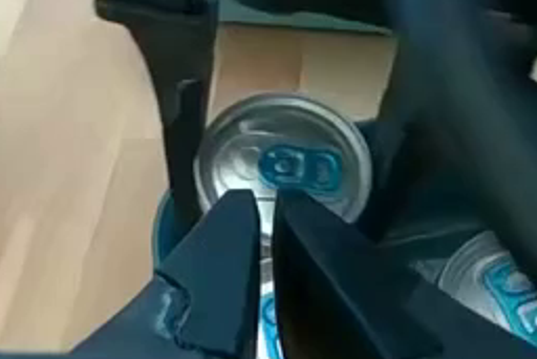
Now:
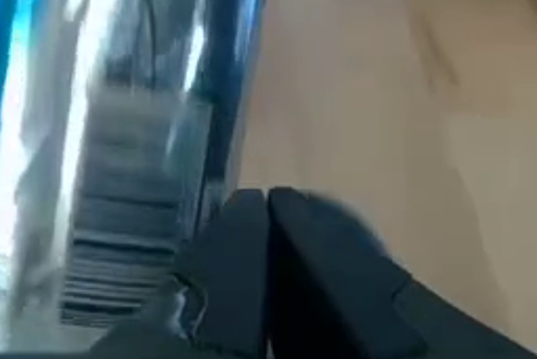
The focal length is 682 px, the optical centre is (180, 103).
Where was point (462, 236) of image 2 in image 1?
out of view
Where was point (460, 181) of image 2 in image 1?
out of view
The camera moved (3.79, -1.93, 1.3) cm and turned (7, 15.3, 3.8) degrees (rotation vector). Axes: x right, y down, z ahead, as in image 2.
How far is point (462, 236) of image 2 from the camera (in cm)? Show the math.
Same point in image 1: out of view, so can't triangulate
Depth ≈ 36.4 cm
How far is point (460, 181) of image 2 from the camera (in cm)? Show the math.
Same point in image 1: out of view, so can't triangulate
Depth ≈ 38.6 cm
